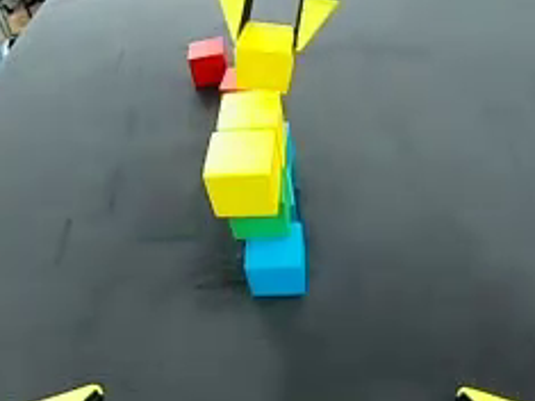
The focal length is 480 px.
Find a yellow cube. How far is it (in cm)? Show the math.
Pixel: (242, 162)
Endpoints: (243, 131), (243, 215)
Size in the image = 215 - 131 = 84 px
True size ≈ 3.9 cm
Depth = focal length * true size / size in the image = 480 * 3.9 / 84 = 22.3 cm
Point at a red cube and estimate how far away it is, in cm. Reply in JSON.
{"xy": [206, 55], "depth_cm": 38.2}
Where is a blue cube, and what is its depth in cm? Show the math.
Pixel: (272, 260)
Endpoints: (244, 259), (303, 259)
Size in the image = 303 - 244 = 59 px
True size ≈ 3.1 cm
Depth = focal length * true size / size in the image = 480 * 3.1 / 59 = 25.2 cm
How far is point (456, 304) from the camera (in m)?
0.253
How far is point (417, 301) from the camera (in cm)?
25.7
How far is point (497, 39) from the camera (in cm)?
41.5
